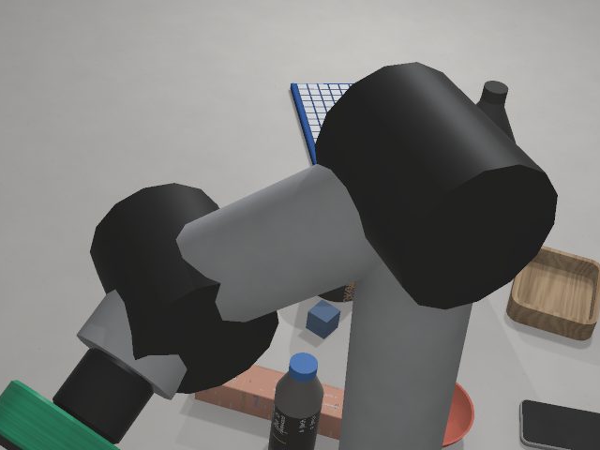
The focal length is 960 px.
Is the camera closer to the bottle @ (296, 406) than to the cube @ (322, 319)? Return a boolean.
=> True
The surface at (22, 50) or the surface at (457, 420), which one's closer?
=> The surface at (457, 420).
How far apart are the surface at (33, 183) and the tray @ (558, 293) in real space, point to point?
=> 779 mm.
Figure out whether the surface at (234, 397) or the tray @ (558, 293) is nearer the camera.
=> The surface at (234, 397).
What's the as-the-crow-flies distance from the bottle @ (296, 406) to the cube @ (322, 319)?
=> 224 mm.
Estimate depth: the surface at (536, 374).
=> 1232 mm.
